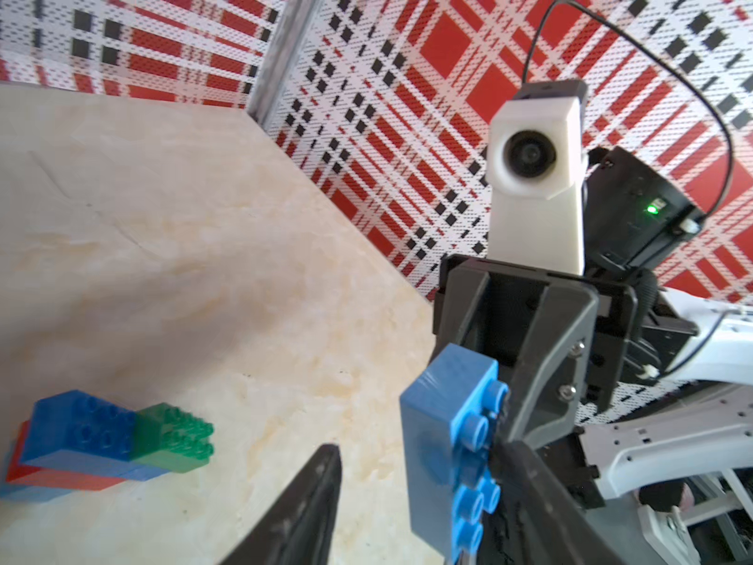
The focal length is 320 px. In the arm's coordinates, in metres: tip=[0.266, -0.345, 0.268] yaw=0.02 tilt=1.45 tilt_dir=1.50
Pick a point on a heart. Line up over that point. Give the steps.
Heart: pixel (82, 435)
Where the gripper would land: (421, 458)
Error right in the image ≈ -0.107 m
Error up in the image ≈ 0.049 m
Image right, in the arm's axes = (cos(yaw), sin(yaw)) = (cos(0.02), sin(0.02)) = (1.000, 0.020)
Image up, in the arm's axes = (-sin(yaw), cos(yaw)) = (-0.020, 1.000)
Move = error right · image right + error up · image up = -0.107 · (1.000, 0.020) + 0.049 · (-0.020, 1.000) = (-0.108, 0.047) m
Target = tip + move = (0.266, -0.345) + (-0.108, 0.047) = (0.158, -0.298) m
Length of the move = √((-0.108)² + 0.047²) = 0.118 m
Lined up to begin with (within 0.02 m)? 0.118 ≥ 0.02, so no
